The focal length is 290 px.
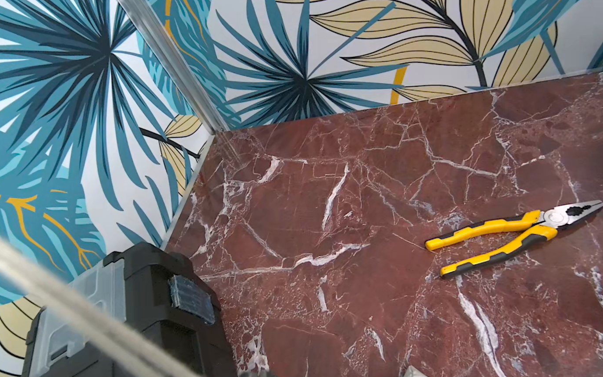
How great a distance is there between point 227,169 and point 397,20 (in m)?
0.397

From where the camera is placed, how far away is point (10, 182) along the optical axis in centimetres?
36.3

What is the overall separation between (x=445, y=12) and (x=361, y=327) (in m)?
0.465

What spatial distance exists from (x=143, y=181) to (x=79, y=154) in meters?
0.134

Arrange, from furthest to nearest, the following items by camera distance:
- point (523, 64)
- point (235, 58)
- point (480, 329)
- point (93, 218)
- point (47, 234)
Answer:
point (235, 58) > point (523, 64) > point (93, 218) > point (47, 234) > point (480, 329)

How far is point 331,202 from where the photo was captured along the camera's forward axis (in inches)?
20.01

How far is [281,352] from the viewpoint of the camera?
15.10 inches

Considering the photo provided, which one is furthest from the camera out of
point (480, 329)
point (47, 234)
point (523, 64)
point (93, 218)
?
point (523, 64)

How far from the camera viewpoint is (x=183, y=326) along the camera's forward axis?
29.6cm

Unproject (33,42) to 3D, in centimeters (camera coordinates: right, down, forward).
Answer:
(-40.5, -20.7, 40.7)

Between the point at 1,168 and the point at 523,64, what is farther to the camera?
the point at 523,64

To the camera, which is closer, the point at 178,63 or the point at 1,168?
the point at 1,168

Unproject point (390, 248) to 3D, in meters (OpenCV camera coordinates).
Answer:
(0.120, 0.081, 0.431)

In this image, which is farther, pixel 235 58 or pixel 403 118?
pixel 235 58

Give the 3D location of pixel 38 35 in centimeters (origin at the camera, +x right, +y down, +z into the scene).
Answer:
(-40.3, -21.9, 41.5)

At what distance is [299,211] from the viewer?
51.5 centimetres

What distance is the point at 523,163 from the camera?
1.480 ft

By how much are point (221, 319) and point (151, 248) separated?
17.1 cm

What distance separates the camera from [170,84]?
2.173 ft

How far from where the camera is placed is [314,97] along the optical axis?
0.682 m

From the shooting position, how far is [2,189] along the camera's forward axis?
13.92 inches

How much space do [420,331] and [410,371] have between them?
47 millimetres

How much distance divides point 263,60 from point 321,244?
38.6 cm
